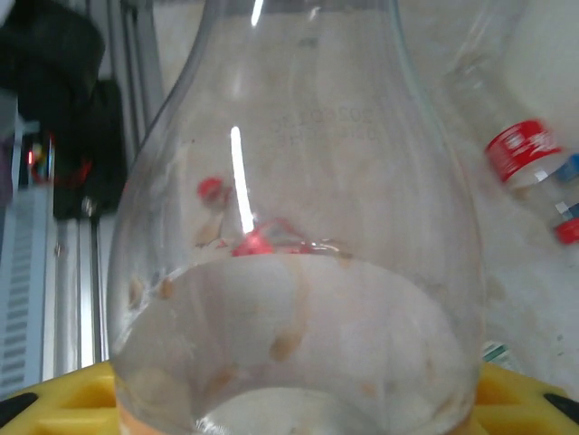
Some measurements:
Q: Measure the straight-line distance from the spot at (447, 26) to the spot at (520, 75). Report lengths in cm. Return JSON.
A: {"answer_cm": 20.0}
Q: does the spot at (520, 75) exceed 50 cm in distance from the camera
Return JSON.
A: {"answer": false}
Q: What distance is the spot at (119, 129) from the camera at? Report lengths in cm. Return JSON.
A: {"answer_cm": 40.8}
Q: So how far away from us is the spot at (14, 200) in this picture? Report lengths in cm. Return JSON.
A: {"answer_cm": 36.4}
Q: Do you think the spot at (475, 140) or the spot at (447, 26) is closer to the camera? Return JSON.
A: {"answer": "spot at (475, 140)"}
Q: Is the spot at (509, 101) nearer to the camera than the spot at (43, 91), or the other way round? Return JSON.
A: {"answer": "spot at (43, 91)"}
